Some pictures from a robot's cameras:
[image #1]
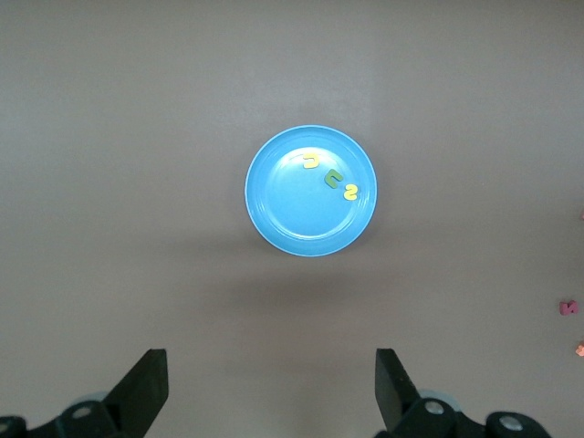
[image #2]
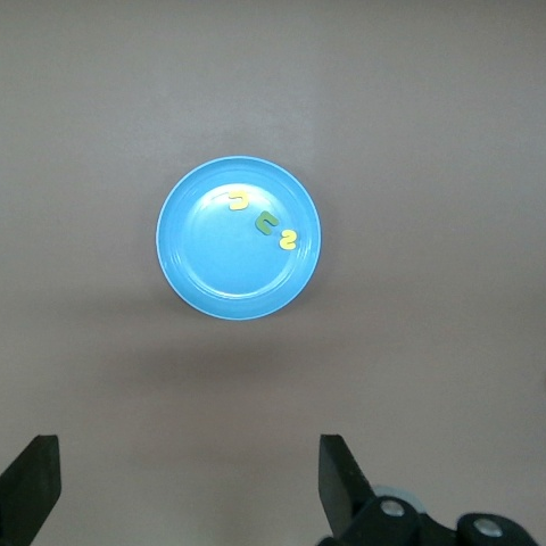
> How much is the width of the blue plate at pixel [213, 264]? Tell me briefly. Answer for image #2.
Looks like 0.199 m.
